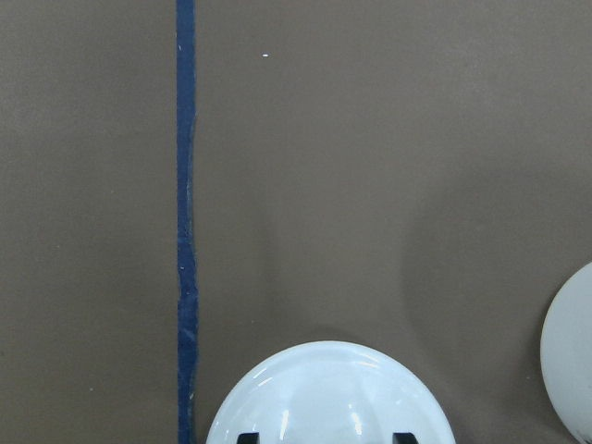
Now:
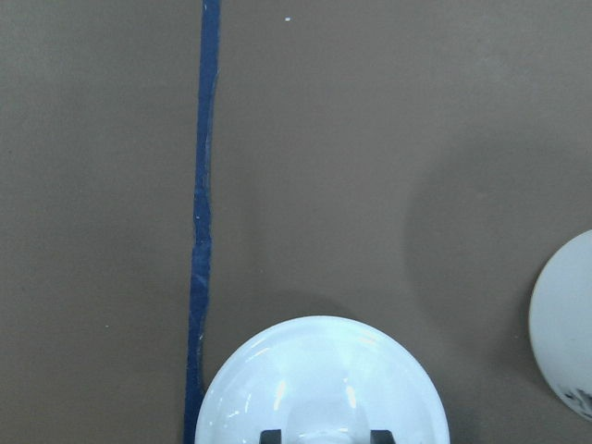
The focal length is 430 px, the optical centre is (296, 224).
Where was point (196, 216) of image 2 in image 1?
[180, 267]
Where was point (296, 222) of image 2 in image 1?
[286, 267]
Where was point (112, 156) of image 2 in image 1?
[89, 209]
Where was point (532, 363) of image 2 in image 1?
[546, 404]
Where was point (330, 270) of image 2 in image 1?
[325, 316]
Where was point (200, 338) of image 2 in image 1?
[190, 397]
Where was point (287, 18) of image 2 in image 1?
[265, 54]
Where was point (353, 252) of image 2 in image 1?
[348, 296]
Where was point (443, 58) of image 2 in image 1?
[430, 86]
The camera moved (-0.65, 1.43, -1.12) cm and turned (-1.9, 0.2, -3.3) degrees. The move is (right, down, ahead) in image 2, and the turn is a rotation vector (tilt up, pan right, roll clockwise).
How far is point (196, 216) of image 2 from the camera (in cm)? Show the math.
In image 1: (180, 267)
Lens distortion: small
With the camera's turn undone = (180, 267) rotated by (1.9, -0.2, 3.3) degrees = (177, 246)
Shift in y = 246 - 216 = 30 px
Pixels from centre = 246 - 224 = 22 px
Depth = (focal length * move down - pixels from centre * move ahead) / shift = (430 * 1.43 - 22 * (-1.12)) / 30 = (614.9 - (-24.64)) / 30 = 639.54 / 30 = 21.3 cm
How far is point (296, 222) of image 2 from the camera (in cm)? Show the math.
In image 1: (286, 267)
Lens distortion: small
With the camera's turn undone = (286, 267) rotated by (1.9, -0.2, 3.3) degrees = (282, 252)
Shift in y = 252 - 222 = 30 px
Pixels from centre = 252 - 224 = 28 px
Depth = (focal length * move down - pixels from centre * move ahead) / shift = (430 * 1.43 - 28 * (-1.12)) / 30 = (614.9 - (-31.36)) / 30 = 646.26 / 30 = 21.5 cm
